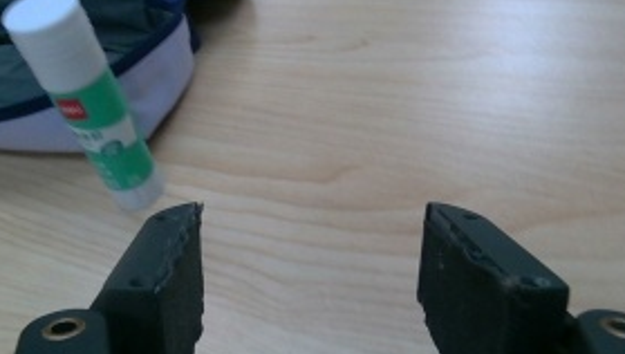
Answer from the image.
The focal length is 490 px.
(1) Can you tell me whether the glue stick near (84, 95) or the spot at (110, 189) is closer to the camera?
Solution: The glue stick near (84, 95).
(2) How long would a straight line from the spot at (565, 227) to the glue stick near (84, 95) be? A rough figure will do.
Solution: 19 centimeters
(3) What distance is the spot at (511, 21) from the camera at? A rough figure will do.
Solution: It's about 29 centimeters away.
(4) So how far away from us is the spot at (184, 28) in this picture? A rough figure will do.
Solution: That's 26 centimeters.
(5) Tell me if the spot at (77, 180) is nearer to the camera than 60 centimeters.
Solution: Yes
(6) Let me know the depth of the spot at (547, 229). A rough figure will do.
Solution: Roughly 20 centimeters.
